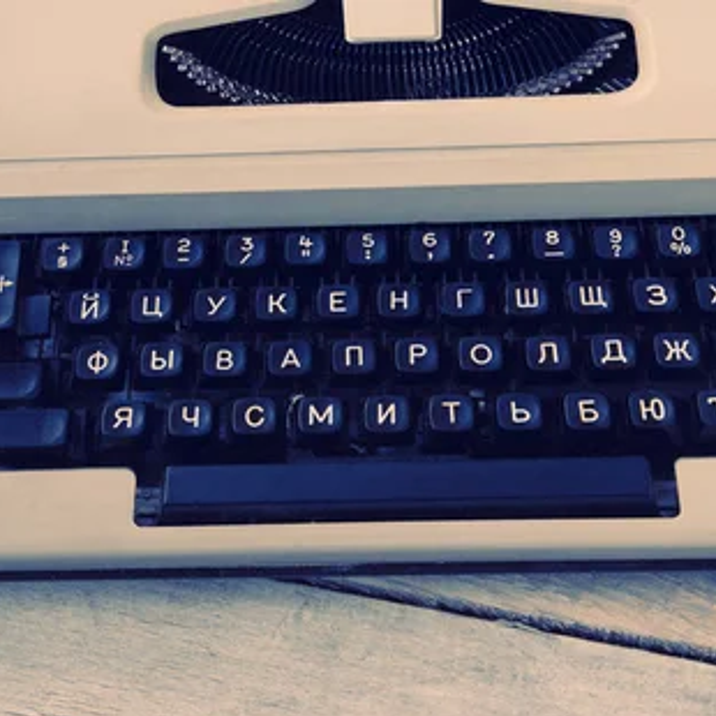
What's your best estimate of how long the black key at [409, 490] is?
About 13.6 centimetres
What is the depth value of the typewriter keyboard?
About 56.0 centimetres
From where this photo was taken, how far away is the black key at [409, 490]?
About 54.5 centimetres
